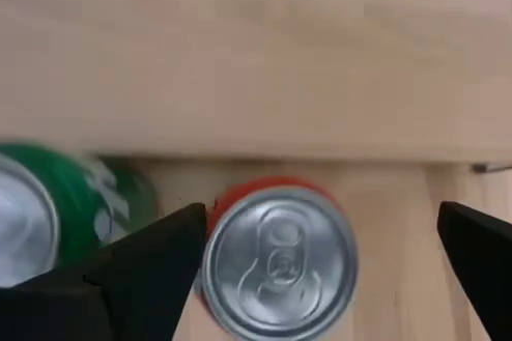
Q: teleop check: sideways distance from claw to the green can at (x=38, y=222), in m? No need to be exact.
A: Left 0.09 metres
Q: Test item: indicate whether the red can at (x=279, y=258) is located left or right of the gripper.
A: Left
